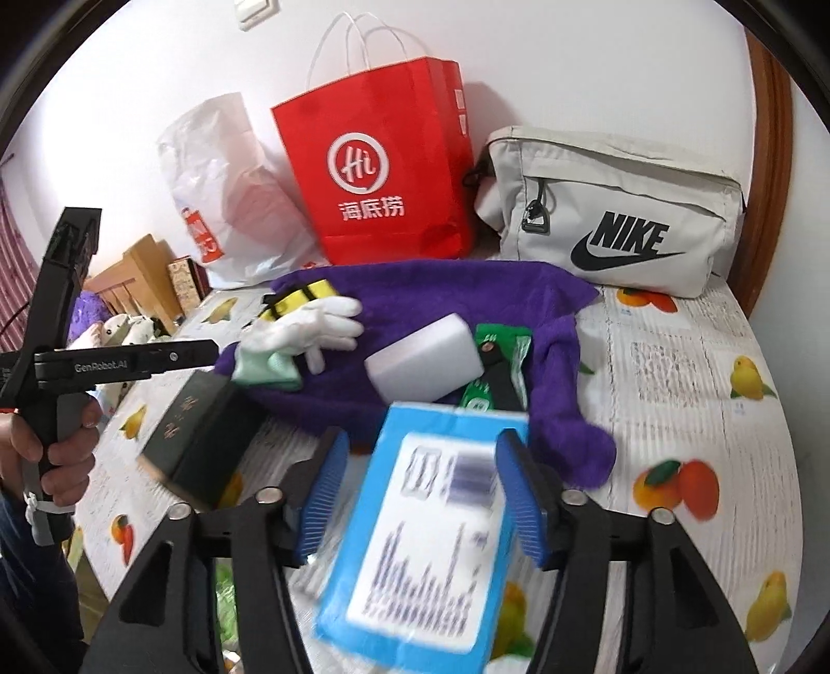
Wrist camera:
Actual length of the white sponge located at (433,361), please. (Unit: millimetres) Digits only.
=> 81
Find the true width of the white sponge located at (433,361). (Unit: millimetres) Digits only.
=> 54
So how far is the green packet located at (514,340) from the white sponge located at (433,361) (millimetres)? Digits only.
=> 96
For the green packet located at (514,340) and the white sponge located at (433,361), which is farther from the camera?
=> green packet
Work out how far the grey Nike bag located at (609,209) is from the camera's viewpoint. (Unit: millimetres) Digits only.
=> 273
